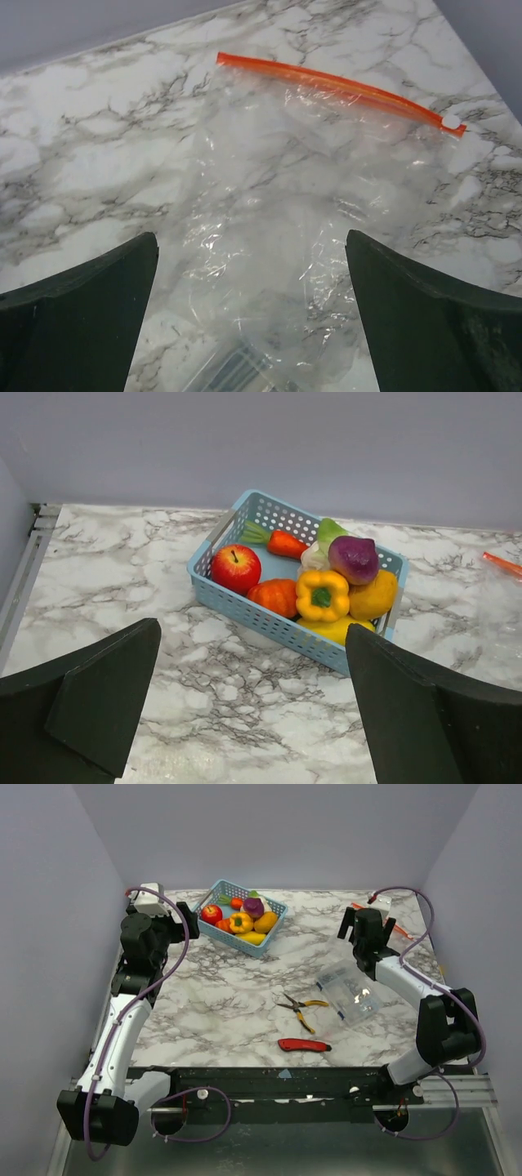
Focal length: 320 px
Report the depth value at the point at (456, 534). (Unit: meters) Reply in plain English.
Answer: Relative to the camera, the point at (456, 534) sits at a depth of 0.709 metres.
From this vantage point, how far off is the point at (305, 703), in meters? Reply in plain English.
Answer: The point at (305, 703) sits 0.452 metres from the camera.
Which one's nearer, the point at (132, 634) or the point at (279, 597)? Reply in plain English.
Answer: Between the point at (132, 634) and the point at (279, 597), the lens is nearest to the point at (132, 634).
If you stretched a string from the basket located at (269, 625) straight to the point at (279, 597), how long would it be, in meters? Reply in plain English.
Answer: Between the basket located at (269, 625) and the point at (279, 597), the distance is 0.043 metres.
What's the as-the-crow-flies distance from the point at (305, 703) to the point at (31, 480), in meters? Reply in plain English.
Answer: The Euclidean distance from the point at (305, 703) to the point at (31, 480) measures 0.580 metres.
